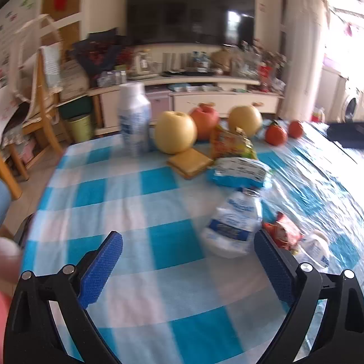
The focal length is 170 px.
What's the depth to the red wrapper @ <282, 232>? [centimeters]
15.3
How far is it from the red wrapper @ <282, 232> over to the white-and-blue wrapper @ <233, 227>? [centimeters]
5.4
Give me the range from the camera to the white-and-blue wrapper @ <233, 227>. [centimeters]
17.5
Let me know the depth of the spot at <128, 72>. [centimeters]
108.2
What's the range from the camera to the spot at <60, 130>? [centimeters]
121.9
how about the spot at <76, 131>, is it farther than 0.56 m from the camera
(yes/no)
Yes.
